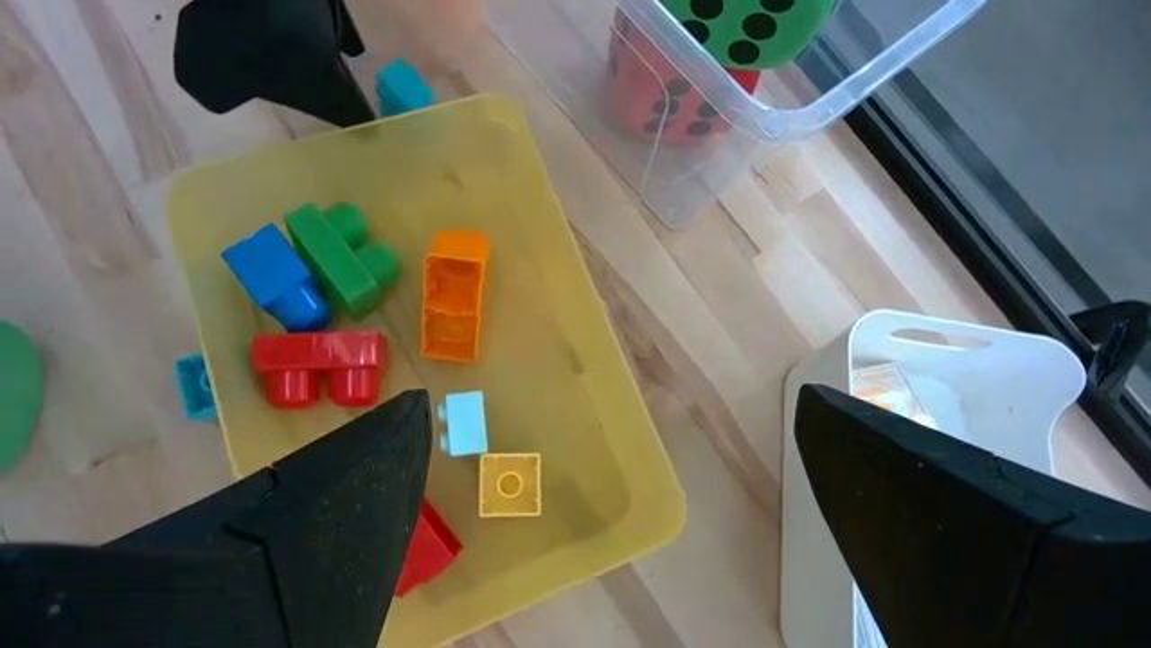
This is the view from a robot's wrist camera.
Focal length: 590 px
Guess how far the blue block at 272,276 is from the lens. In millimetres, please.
310 mm
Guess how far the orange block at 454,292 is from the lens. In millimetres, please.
325 mm
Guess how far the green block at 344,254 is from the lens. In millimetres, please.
322 mm
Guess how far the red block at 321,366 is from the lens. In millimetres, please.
304 mm
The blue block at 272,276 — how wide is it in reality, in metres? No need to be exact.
0.03 m
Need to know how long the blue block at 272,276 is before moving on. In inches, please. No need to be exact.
2 in
